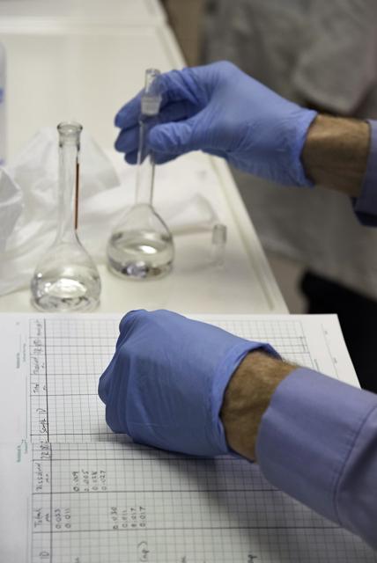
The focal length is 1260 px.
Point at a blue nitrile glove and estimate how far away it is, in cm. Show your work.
Position in the image: (223, 123)
Edges: (124, 106), (304, 137)
Apparent span = √((304 − 124)² + (137 − 106)²) = 183 px
Physical span ≈ 14.4 cm
Distance = focal length × physical span / apparent span = 1260 × 14.4 / 183 = 99.1 cm
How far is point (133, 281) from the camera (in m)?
0.958
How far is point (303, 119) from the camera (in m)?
0.996
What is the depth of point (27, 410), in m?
0.791
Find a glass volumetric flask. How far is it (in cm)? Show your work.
Position in the image: (142, 220)
Edges: (138, 278), (152, 69)
Apparent span = √((152 − 138)² + (278 − 69)²) = 209 px
Physical span ≈ 16.1 cm
Distance = focal length × physical span / apparent span = 1260 × 16.1 / 209 = 97.1 cm
